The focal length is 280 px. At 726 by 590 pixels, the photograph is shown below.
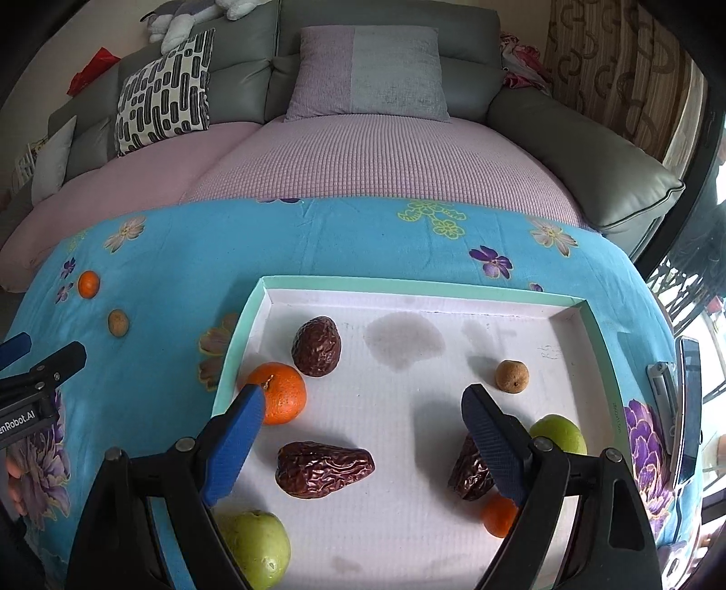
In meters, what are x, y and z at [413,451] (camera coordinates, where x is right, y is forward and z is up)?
(0.032, 0.155, -0.087)

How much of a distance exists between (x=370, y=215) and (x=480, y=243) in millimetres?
123

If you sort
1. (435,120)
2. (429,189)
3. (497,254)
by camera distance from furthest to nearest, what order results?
(435,120)
(429,189)
(497,254)

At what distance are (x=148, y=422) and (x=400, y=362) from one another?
20.1 centimetres

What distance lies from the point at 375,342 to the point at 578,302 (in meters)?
0.191

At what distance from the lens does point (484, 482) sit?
0.411ft

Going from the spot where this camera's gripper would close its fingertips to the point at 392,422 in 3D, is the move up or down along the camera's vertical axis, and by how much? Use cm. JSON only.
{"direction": "down", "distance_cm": 3.4}

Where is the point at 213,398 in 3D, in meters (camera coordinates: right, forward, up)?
(-0.107, 0.174, -0.062)

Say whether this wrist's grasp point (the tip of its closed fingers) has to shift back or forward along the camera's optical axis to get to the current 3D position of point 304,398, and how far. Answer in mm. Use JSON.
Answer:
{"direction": "forward", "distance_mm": 29}

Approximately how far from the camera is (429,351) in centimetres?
19.8

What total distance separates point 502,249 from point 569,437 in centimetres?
20.9

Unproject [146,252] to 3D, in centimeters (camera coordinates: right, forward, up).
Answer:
(-26.6, 26.3, 7.4)

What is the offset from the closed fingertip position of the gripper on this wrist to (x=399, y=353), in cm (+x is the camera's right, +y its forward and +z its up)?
(2.6, 6.7, 0.7)

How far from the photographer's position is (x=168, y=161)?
0.458 m

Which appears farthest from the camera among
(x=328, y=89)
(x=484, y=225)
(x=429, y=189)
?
(x=328, y=89)

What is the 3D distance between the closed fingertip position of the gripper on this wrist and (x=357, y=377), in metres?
0.056

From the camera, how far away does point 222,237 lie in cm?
27.3

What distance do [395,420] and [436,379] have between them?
0.137 ft

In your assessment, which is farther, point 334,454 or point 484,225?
point 484,225

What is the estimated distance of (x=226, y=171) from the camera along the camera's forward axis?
0.389m

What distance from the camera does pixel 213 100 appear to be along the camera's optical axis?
59.1cm

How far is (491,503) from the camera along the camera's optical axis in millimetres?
119

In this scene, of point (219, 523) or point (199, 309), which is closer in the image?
point (219, 523)

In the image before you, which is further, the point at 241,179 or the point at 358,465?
the point at 241,179

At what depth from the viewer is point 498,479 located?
2.82 inches

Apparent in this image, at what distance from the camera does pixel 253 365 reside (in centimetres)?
18.6

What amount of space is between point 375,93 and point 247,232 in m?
0.501
